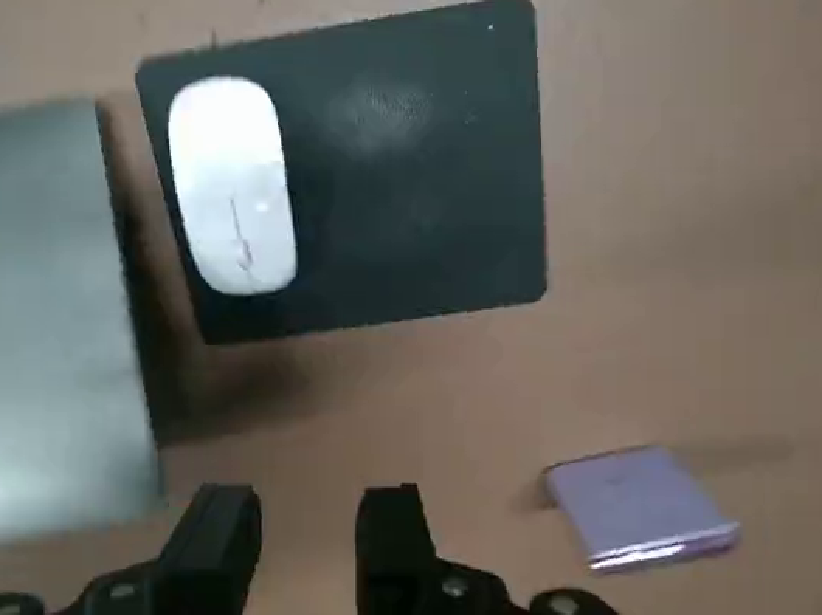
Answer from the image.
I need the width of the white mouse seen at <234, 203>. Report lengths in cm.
5.6 cm
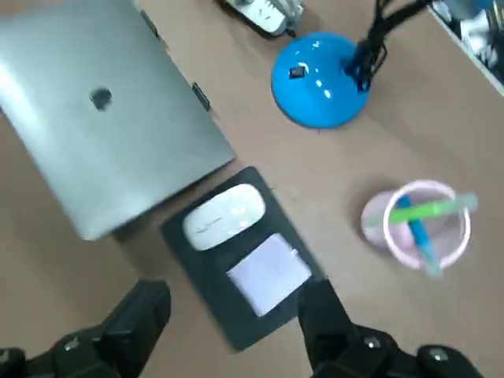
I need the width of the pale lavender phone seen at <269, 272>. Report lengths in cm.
9.1 cm
